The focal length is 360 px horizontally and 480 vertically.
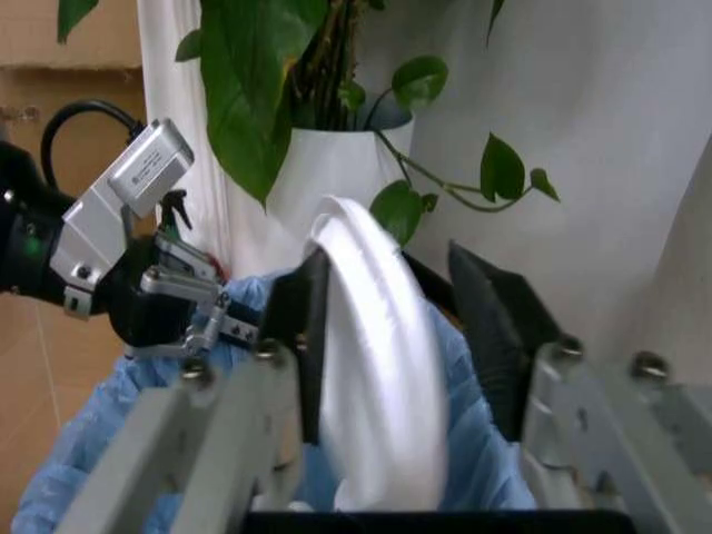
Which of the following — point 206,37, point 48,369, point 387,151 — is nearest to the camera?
point 206,37

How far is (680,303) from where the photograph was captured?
0.282 metres

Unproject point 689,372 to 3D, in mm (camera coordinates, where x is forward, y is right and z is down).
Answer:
(265, 250, 57)

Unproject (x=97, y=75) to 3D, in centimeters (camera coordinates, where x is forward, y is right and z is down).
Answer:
(86.5, -62.8, -35.9)

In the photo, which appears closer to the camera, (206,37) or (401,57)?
(206,37)

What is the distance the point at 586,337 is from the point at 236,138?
0.748 metres

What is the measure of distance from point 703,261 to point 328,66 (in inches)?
19.62

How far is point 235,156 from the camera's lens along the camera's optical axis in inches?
18.43

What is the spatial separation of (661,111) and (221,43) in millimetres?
707

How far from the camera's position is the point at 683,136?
1.931 ft

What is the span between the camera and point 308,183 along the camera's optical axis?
22.03 inches

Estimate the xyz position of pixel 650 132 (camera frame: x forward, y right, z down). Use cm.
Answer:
(62.0, 51.8, -18.0)

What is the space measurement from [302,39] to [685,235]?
0.358 m

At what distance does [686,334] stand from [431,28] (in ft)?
2.554

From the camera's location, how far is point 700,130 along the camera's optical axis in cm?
57.3

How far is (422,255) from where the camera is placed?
105.0 centimetres

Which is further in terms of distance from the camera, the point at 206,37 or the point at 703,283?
the point at 206,37

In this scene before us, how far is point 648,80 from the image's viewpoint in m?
0.609

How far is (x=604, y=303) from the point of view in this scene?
0.723 metres

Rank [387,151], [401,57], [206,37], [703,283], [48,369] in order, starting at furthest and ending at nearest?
1. [401,57]
2. [48,369]
3. [387,151]
4. [206,37]
5. [703,283]

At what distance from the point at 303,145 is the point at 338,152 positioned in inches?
2.12

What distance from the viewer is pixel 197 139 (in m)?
0.846
